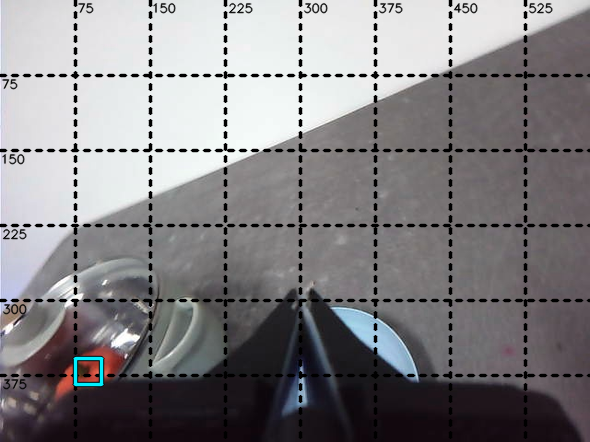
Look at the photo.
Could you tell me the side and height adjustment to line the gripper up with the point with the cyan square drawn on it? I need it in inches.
Left: 8.4 inches, down: 8.7 inches.
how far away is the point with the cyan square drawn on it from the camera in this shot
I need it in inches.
16.5 inches.
